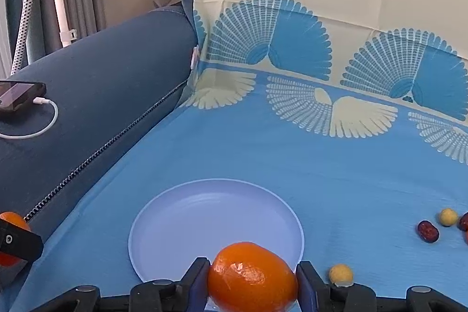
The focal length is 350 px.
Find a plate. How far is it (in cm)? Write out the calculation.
Position in the image: (193, 219)
Edges: (129, 235), (298, 220)
Apparent size = sqrt((298 - 129)**2 + (235 - 220)**2) = 170 px
Actual size ~ 20.2 cm
Distance from the camera = focal length * actual size / apparent size = 350 * 20.2 / 170 = 41.6 cm
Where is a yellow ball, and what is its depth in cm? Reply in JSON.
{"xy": [447, 218], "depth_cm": 43.4}
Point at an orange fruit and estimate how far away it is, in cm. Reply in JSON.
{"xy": [250, 282], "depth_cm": 12.4}
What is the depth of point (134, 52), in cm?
56.1
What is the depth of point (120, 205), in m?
0.45
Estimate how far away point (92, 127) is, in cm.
46.4
